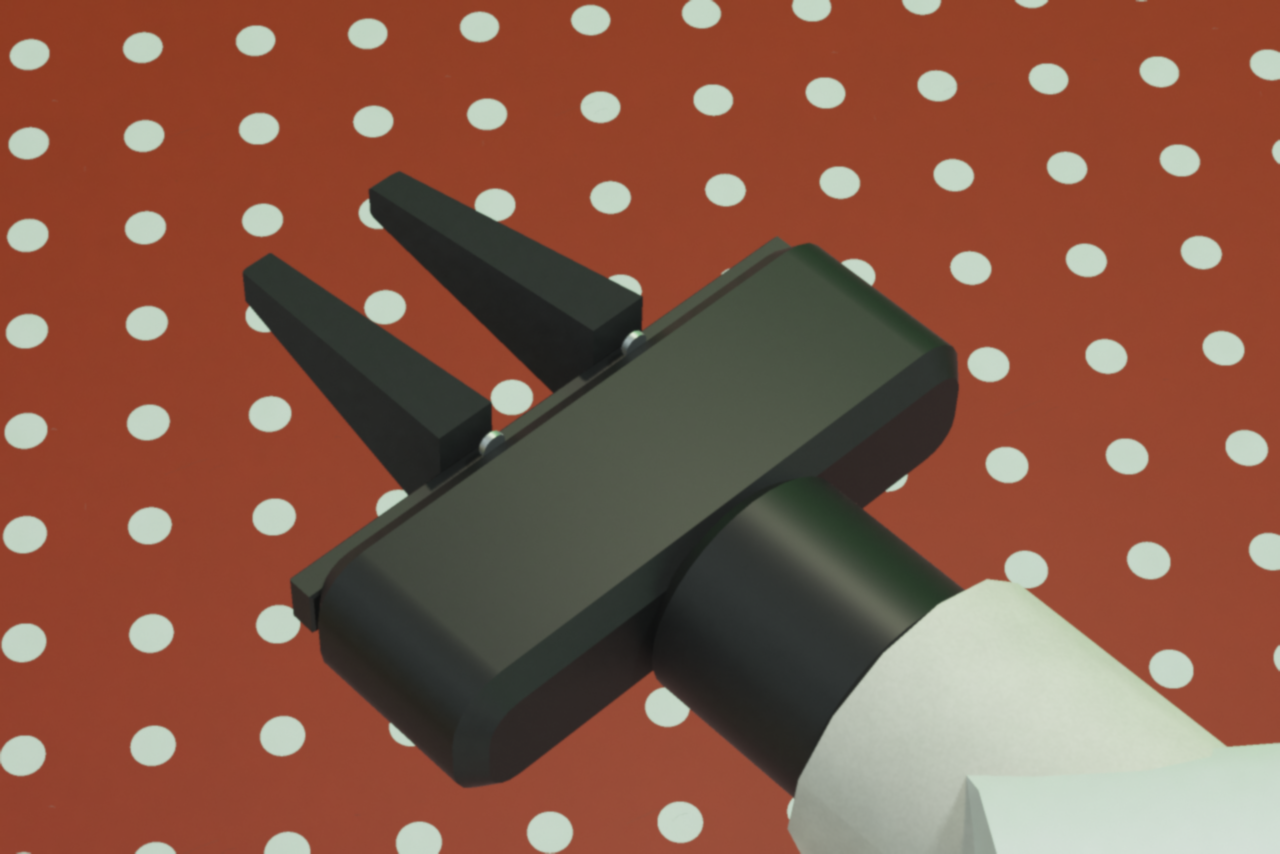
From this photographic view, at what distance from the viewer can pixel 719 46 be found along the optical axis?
64.47 inches

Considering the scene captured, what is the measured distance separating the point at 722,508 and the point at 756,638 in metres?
0.029

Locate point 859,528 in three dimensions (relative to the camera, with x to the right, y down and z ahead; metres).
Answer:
(0.036, 0.017, 0.543)

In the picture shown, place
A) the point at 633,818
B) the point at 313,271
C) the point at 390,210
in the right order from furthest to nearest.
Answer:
the point at 313,271
the point at 633,818
the point at 390,210

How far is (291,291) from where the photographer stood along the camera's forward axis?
0.593 m

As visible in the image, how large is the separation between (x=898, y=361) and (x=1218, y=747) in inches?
3.77

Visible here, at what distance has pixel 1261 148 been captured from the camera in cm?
160.8

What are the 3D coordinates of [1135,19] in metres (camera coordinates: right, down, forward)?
(0.250, -0.206, 1.652)

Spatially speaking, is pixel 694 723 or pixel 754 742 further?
pixel 694 723

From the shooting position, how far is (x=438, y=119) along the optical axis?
5.279ft

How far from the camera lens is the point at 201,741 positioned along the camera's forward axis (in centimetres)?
141.9

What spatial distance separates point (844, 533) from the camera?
1.774ft

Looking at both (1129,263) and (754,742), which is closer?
(754,742)

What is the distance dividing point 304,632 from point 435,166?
0.871 ft

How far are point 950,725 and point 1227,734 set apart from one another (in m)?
0.947

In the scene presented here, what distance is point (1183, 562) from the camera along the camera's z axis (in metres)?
1.477

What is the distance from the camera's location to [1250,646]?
57.25 inches

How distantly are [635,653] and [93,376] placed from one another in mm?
1005

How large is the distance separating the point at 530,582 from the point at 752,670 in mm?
40

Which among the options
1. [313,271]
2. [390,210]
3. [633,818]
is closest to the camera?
[390,210]

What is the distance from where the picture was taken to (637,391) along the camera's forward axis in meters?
0.568

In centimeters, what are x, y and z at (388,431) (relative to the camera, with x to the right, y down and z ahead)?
(-4.5, 0.1, 57.9)

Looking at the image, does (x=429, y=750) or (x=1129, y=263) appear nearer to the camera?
(x=429, y=750)
